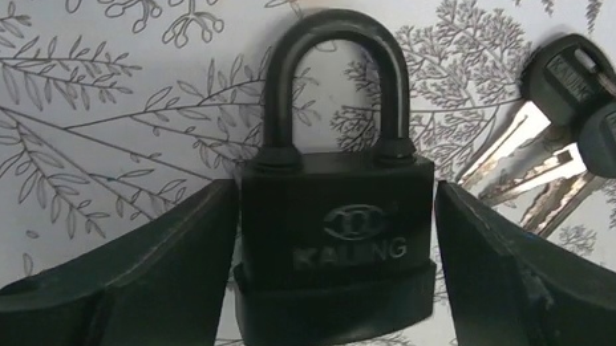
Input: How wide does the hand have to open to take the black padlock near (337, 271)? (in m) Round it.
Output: Roughly 0.05 m
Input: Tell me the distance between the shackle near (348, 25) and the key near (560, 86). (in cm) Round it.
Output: Roughly 7 cm
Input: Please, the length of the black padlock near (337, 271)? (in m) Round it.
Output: Roughly 0.09 m
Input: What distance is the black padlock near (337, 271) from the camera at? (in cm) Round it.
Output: Roughly 14 cm
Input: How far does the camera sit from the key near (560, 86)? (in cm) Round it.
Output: Roughly 16 cm
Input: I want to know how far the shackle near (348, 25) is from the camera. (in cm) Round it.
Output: Roughly 14 cm
